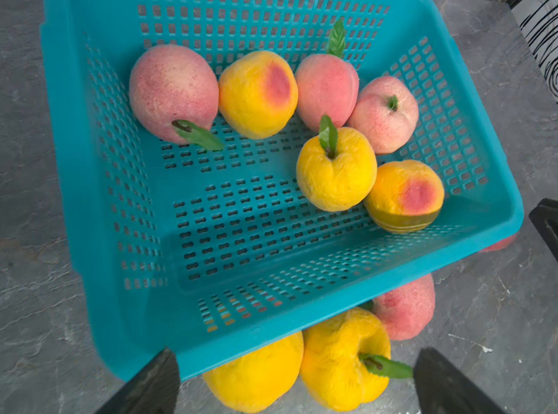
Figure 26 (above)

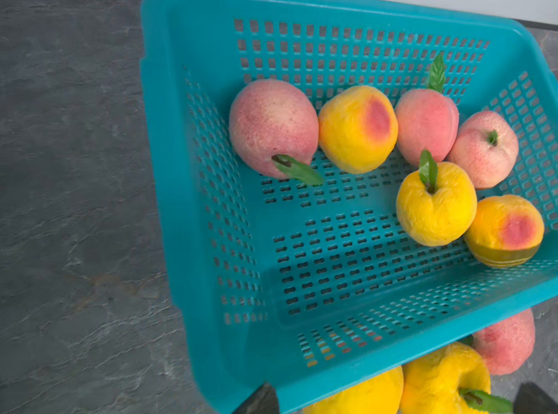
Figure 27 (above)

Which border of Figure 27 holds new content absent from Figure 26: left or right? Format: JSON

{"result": "left"}

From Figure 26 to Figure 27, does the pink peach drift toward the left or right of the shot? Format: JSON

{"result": "right"}

